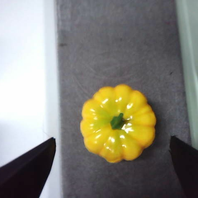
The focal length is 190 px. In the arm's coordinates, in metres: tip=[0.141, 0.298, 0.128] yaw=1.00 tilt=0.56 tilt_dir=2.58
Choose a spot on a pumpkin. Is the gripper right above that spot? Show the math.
Pumpkin: at (118, 122)
Spot straight below the gripper: (113, 140)
Gap right in the image ~ 0.004 m
Gap up in the image ~ 0.016 m
Image right, in the arm's axes = (cos(yaw), sin(yaw)) = (cos(1.00), sin(1.00)) = (0.540, 0.841)
Image up, in the arm's axes = (-sin(yaw), cos(yaw)) = (-0.841, 0.540)
Move = gap right * image right + gap up * image up = 0.004 * (0.540, 0.841) + 0.016 * (-0.841, 0.540) = (-0.011, 0.012) m
Target = tip + move = (0.141, 0.298) + (-0.011, 0.012) = (0.130, 0.310) m
Length of the move = sqrt((-0.011)**2 + 0.012**2) = 0.016 m
Lined up (within 0.02 m)? 0.016 < 0.02, so yes
